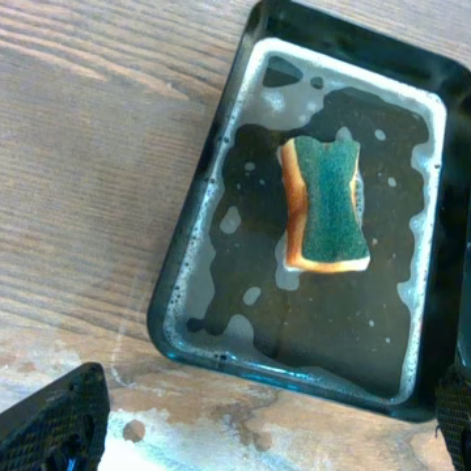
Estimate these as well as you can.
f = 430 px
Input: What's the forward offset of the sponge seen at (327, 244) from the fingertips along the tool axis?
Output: 17.6 cm
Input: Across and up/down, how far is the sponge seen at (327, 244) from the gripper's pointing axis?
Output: Right 3.5 cm / down 5.4 cm
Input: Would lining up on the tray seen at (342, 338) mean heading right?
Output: Yes
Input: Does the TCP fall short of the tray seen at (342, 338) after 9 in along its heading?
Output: No
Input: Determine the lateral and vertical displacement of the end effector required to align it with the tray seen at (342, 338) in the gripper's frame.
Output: Right 4.6 cm / down 11.6 cm
